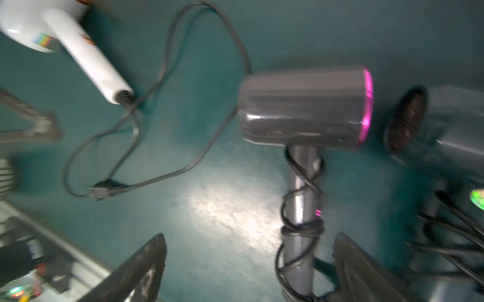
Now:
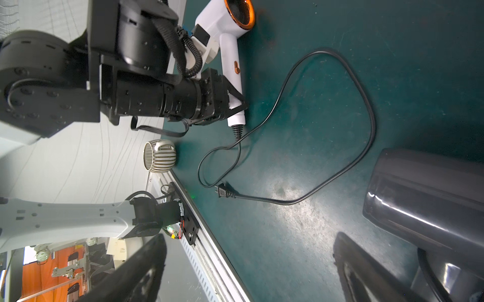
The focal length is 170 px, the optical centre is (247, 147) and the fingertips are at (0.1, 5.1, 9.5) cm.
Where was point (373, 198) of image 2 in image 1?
[245, 117]
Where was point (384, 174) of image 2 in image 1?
[249, 94]
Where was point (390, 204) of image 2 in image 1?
[258, 115]
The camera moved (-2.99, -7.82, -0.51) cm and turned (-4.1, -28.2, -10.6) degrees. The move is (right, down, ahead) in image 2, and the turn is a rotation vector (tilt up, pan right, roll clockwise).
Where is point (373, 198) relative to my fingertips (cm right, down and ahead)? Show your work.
Same point in image 1: (245, 117)
Lens distortion: small
With the camera's turn undone = (245, 117) rotated by (4.1, 28.2, 10.6) degrees = (344, 108)
Parallax in y = 108 − 198 = -90 px
Pixels from centre = 108 − 147 = -39 px
Depth = (focal length × move down − pixels from centre × move ahead) / parallax = (170 × (-7.82) − (-39) × (-0.51)) / (-90) = (-1329.4 − 19.89) / (-90) = -1349.29 / (-90) = 15.0 cm
Right of the camera ≈ 11.1 cm
Down from the camera ≈ 4.3 cm
From the fingertips = (right, down, depth) − fingertips = (11.1, 4.3, 15.0) − (0.1, 5.1, 9.5) = (11.0, -0.8, 5.5) cm
Between the fingers? no
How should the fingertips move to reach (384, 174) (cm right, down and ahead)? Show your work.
Same point in image 1: (249, 94)
Lens distortion: small
With the camera's turn undone = (249, 94) rotated by (4.1, 28.2, 10.6) degrees = (356, 81)
Parallax in y = 81 − 174 = -93 px
Pixels from centre = 81 − 147 = -66 px
Depth = (focal length × move down − pixels from centre × move ahead) / parallax = (170 × (-7.82) − (-66) × (-0.51)) / (-93) = (-1329.4 − 33.66) / (-93) = -1363.06 / (-93) = 14.7 cm
Right of the camera = (x − centre x) × depth / focal length = (384 − 247) × 14.7 / 170 = 11.8 cm
Down from the camera = (y − centre y) × depth / focal length = (174 − 147) × 14.7 / 170 = 2.3 cm
From the fingertips = (right, down, depth) − fingertips = (11.8, 2.3, 14.7) − (0.1, 5.1, 9.5) = (11.7, -2.8, 5.2) cm
Between the fingers? no
